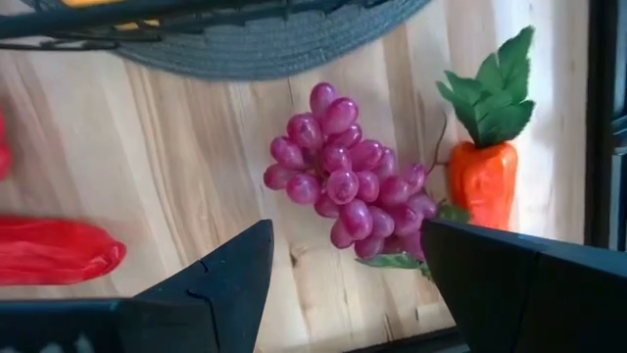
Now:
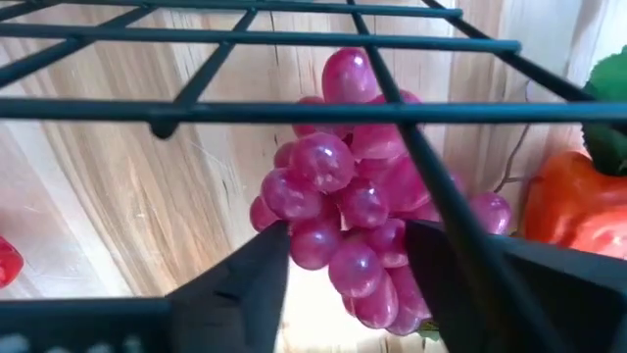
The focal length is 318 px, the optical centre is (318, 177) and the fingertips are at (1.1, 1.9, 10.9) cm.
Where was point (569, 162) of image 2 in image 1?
[462, 144]
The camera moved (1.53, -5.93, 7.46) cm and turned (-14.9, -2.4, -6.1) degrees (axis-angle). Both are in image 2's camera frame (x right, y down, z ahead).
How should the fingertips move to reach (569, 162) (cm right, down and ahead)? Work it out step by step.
Match in image 1: (462, 144)
Lens distortion: small
With the camera's turn undone = (462, 144) rotated by (14.9, 2.4, 6.1) degrees = (495, 73)
Shift in y = 73 - 162 = -89 px
Pixels from centre = 73 - 177 = -104 px
Depth = (focal length · move down - pixels from centre · move ahead) / shift = (318 · (-5.93) - (-104) · 7.46) / (-89) = (-1885.74 - (-775.84)) / (-89) = -1109.9 / (-89) = 12.5 cm
Right of the camera = (x - centre x) · depth / focal length = (569 - 318) · 12.5 / 318 = 9.9 cm
Down from the camera = (y - centre y) · depth / focal length = (162 - 177) · 12.5 / 318 = -0.6 cm
Offset = (right, down, depth) - fingertips = (9.9, -0.6, 12.5) - (1.1, 1.9, 10.9) = (8.8, -2.5, 1.6) cm
Is that point where the fingertips would close? no
